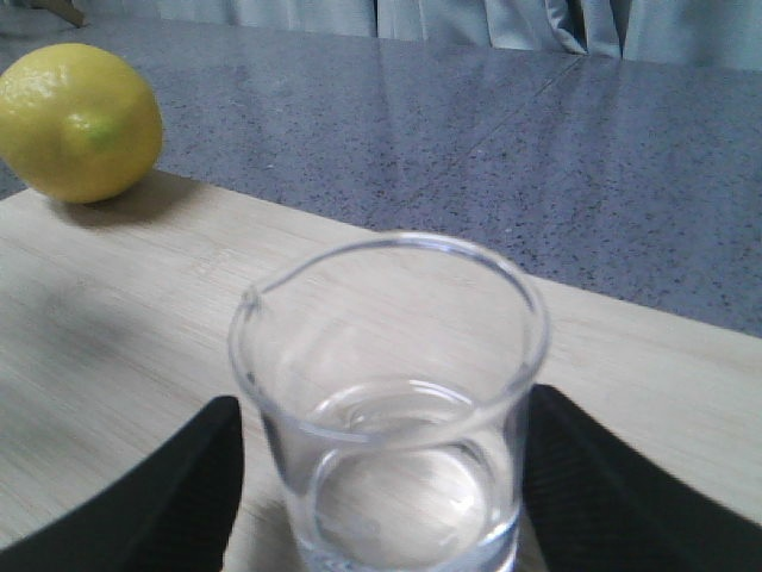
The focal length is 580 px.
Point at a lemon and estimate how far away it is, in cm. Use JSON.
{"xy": [80, 118], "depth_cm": 21.8}
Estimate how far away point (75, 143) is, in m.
0.220
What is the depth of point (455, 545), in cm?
11.8
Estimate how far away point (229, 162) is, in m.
0.339
